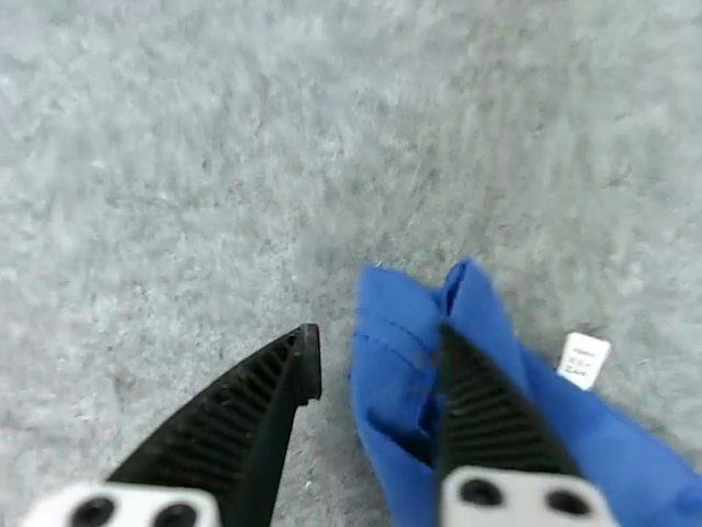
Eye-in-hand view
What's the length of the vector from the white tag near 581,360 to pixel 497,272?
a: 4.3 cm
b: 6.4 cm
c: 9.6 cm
a
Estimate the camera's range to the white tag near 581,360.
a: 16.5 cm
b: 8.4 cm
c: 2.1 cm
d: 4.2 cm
a
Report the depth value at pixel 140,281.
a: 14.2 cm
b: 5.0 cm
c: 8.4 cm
a
